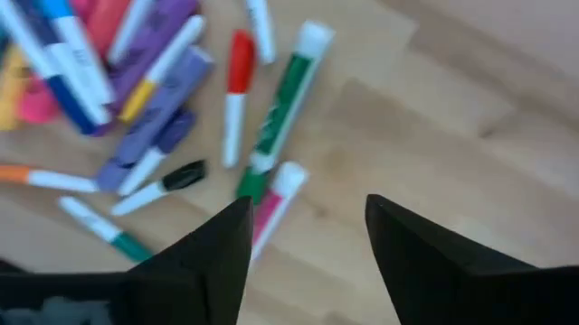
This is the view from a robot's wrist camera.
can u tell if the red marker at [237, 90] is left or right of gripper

Left

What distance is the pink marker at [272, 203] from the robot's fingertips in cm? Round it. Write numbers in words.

Ten centimetres

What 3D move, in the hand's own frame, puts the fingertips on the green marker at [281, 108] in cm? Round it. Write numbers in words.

Left one centimetre, then up two centimetres, then forward eight centimetres

